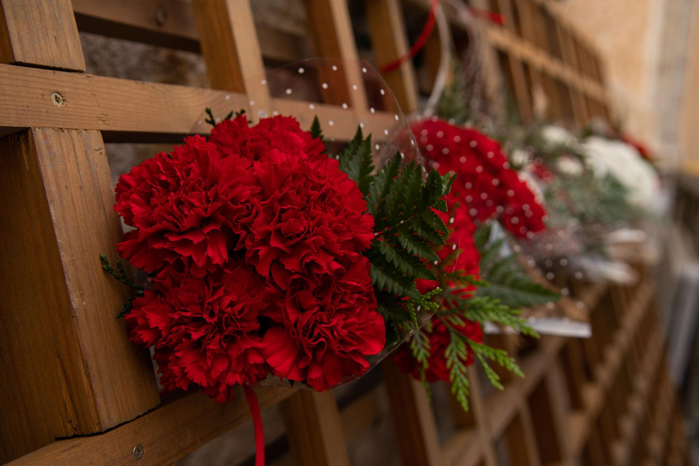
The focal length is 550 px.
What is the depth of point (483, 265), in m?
0.636
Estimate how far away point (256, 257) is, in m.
0.402
